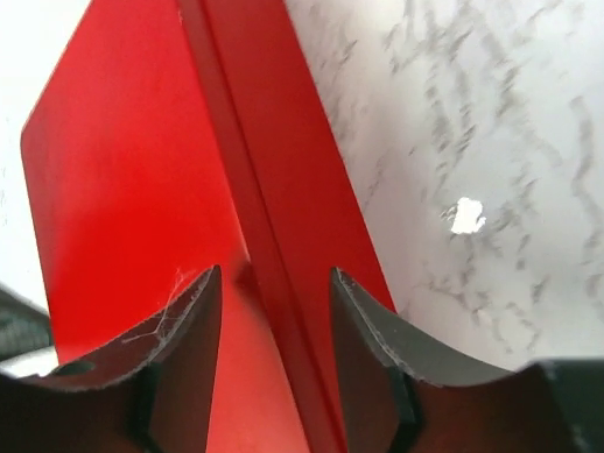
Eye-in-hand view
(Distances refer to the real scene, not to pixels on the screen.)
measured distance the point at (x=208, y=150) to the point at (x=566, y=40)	4.8 in
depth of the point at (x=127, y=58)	7.4 in
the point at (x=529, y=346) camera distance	6.3 in
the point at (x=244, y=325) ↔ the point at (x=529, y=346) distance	3.9 in
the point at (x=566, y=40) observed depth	5.8 in
